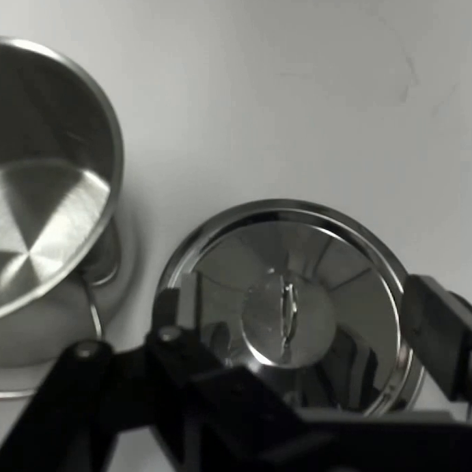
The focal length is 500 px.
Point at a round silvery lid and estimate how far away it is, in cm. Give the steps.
Pixel: (286, 276)
Edges: (193, 232), (421, 374)
Apparent size = sqrt((421 - 193)^2 + (374 - 232)^2) = 269 px
True size: about 9.9 cm
Depth = focal length * true size / apparent size = 500 * 9.9 / 269 = 18.4 cm
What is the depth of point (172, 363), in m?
0.112
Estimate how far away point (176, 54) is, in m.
0.242
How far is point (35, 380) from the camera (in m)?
0.183
